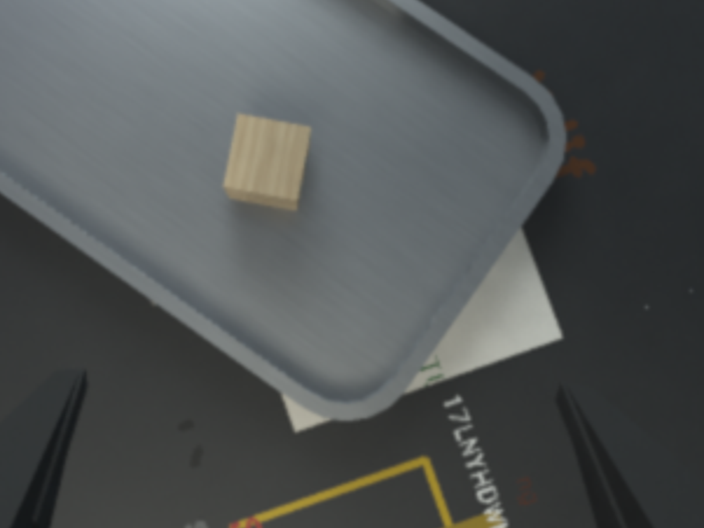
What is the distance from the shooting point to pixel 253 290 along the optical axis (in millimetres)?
260

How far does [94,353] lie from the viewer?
0.846 feet

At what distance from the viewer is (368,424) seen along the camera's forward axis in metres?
0.263

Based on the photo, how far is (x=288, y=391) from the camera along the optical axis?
0.251 m

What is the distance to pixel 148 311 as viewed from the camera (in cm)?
26.0

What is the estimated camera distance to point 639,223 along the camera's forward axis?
0.274m

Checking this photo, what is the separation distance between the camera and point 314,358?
26.0 centimetres

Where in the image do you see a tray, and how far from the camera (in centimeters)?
(148, 68), 26.3 centimeters

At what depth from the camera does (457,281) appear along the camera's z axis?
0.265 meters

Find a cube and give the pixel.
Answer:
[267, 162]
